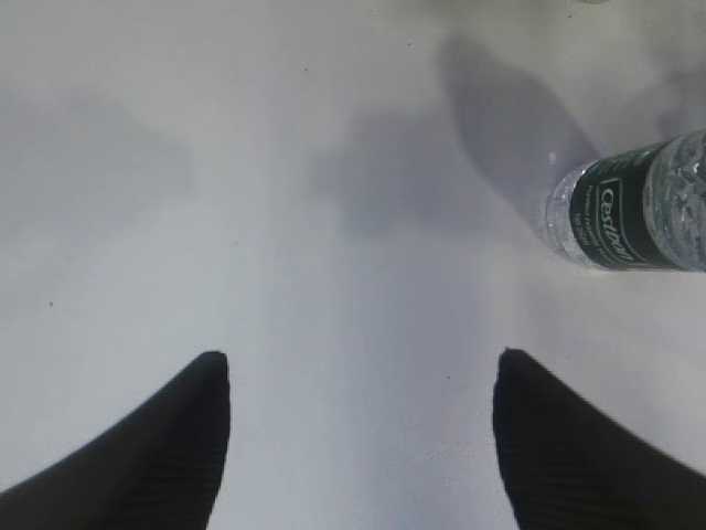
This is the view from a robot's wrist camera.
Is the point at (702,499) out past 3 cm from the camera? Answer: yes
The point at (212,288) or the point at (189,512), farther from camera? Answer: the point at (212,288)
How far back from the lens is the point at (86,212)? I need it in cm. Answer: 26.1 cm
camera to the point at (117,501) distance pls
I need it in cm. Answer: 6.7 cm
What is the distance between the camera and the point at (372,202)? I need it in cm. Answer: 28.7 cm
